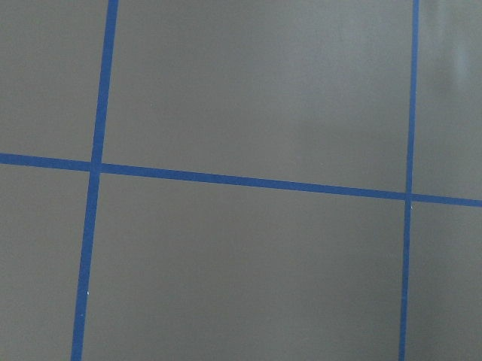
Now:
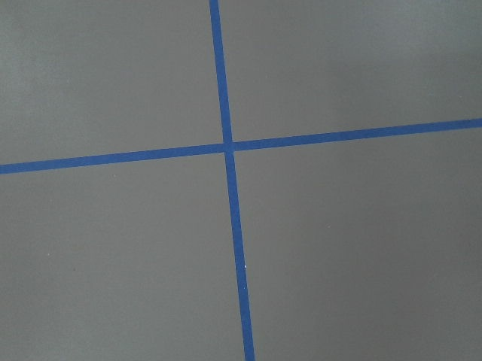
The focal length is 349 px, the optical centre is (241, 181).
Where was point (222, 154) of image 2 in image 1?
[87, 173]
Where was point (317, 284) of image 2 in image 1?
[159, 318]
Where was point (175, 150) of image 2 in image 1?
[33, 159]
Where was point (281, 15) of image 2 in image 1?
[178, 48]
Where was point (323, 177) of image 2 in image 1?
[186, 214]
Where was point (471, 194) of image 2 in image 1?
[312, 251]
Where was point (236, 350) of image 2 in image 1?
out of view
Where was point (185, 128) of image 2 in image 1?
[50, 138]
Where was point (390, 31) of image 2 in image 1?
[275, 91]
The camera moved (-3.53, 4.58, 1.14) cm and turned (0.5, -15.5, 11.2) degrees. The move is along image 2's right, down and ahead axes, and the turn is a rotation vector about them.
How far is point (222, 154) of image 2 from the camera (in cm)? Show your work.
Same point in image 1: (87, 173)
Lens distortion: small
Corrected for the turn = (87, 173) rotated by (-0.5, 15.5, -11.2) degrees = (191, 196)
Parallax in y = 196 - 154 = 42 px
Pixels from centre = 196 - 181 = 15 px
Depth = (focal length · move down - pixels from centre · move ahead) / parallax = (349 · 4.58 - 15 · 1.14) / 42 = (1598.42 - 17.1) / 42 = 1581.32 / 42 = 37.7 cm
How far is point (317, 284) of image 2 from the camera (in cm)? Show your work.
Same point in image 1: (159, 318)
Lens distortion: small
Corrected for the turn = (159, 318) rotated by (-0.5, 15.5, -11.2) degrees = (282, 323)
Parallax in y = 323 - 284 = 39 px
Pixels from centre = 323 - 181 = 142 px
Depth = (focal length · move down - pixels from centre · move ahead) / parallax = (349 · 4.58 - 142 · 1.14) / 39 = (1598.42 - 161.88) / 39 = 1436.54 / 39 = 36.8 cm
